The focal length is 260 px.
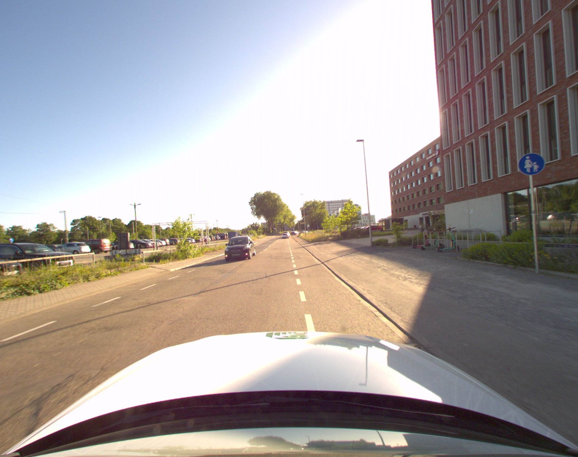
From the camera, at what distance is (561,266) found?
683 cm

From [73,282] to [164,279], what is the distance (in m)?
3.62

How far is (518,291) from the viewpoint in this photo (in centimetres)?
541

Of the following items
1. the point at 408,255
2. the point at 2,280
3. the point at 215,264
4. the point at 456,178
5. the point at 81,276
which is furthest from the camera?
the point at 456,178

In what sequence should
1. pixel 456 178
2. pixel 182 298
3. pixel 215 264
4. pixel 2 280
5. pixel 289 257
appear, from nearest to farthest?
pixel 182 298 < pixel 2 280 < pixel 215 264 < pixel 289 257 < pixel 456 178

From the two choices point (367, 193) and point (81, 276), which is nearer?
point (81, 276)

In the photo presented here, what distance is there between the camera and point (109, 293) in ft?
24.6

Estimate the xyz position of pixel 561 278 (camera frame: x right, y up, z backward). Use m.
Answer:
(6.36, -1.17, -6.15)

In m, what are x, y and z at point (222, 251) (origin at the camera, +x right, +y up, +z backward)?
(-6.75, -2.32, -25.61)

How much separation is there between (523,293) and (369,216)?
16077 millimetres

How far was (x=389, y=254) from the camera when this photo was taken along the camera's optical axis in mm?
12951

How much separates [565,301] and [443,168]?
19.4 meters

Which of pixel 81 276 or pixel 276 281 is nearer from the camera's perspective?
pixel 276 281

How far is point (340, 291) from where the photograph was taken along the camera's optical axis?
6.66m

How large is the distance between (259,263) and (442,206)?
18762 mm

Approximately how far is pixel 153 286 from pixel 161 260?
10050mm

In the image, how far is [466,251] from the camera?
33.6 feet

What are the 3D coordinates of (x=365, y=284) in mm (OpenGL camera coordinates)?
(2164, -1564, -7371)

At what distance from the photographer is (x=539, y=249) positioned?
26.1ft

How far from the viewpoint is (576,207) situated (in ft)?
62.6

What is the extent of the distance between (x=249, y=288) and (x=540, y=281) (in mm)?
6995

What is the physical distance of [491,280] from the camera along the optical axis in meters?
6.45
